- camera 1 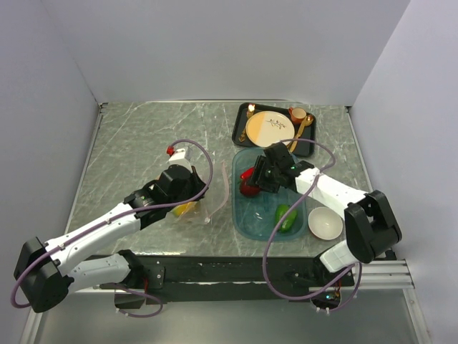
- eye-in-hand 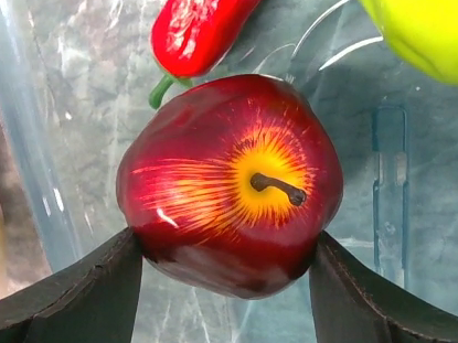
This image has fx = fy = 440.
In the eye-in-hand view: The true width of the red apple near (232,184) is 6.6 centimetres.
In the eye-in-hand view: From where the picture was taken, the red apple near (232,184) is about 11.9 centimetres away.
